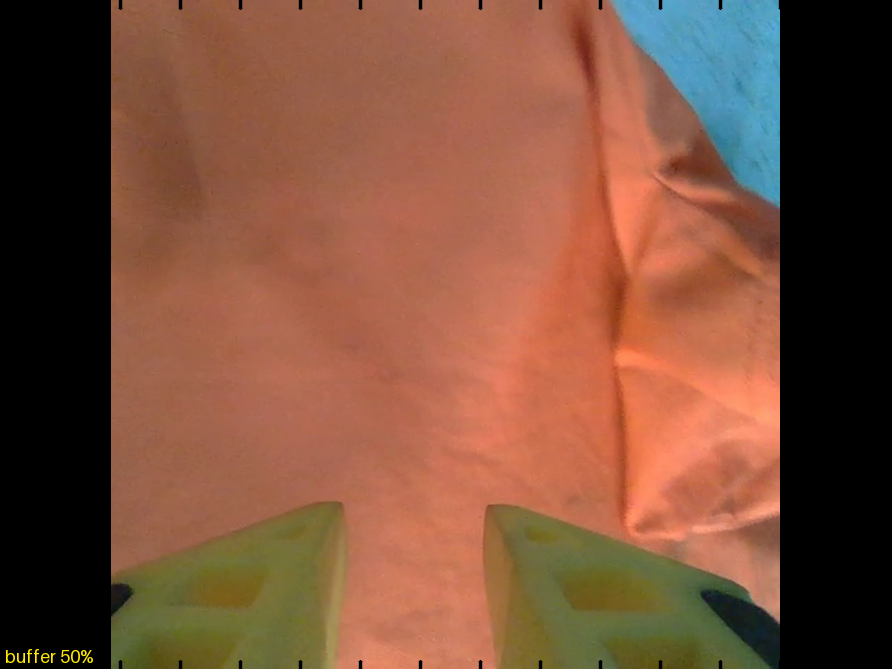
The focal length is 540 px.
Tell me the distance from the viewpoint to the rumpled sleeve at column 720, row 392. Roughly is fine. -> Approx. 197 mm
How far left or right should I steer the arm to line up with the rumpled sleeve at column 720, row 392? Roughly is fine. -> 112 mm right
